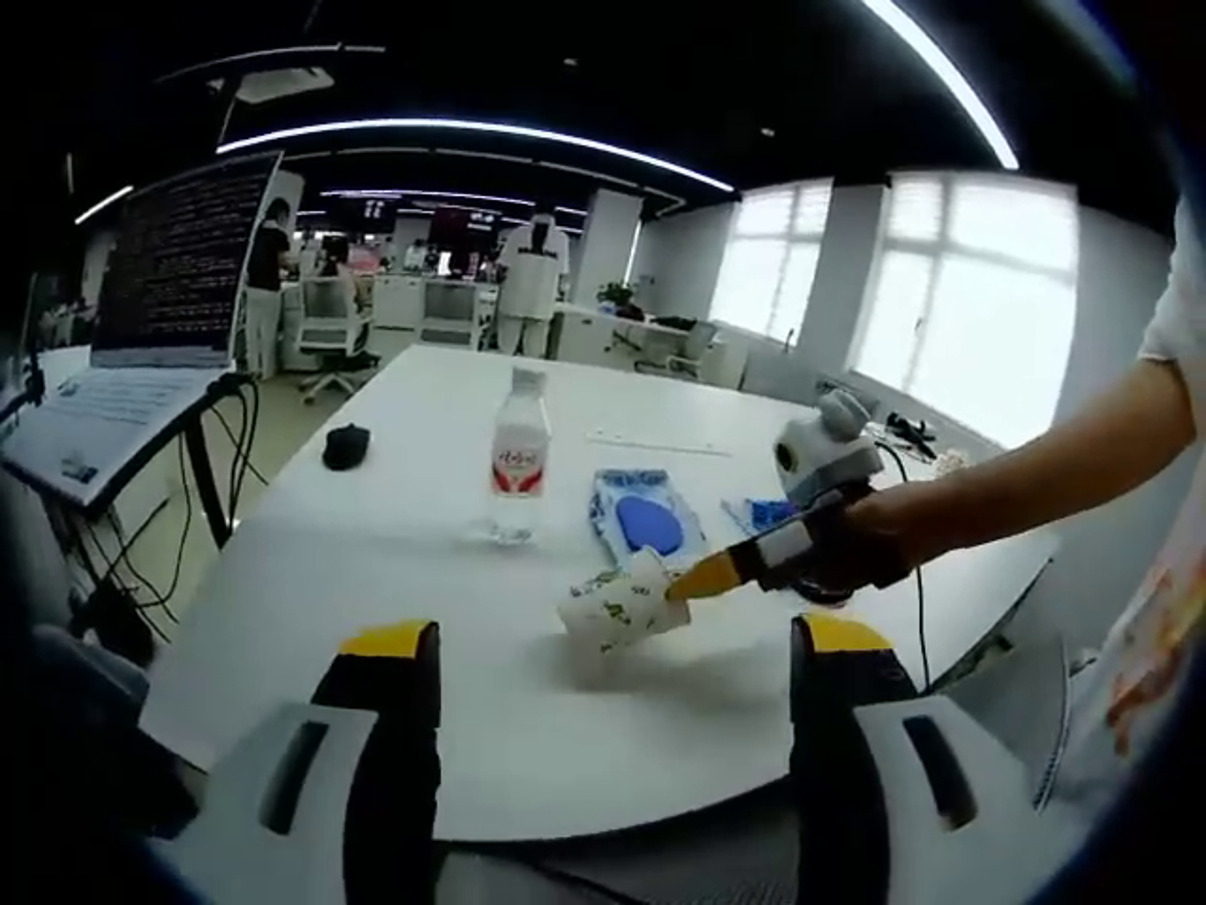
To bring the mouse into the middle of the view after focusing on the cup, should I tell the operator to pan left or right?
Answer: left
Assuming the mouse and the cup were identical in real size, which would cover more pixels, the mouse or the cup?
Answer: the cup
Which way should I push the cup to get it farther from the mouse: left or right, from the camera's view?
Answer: right
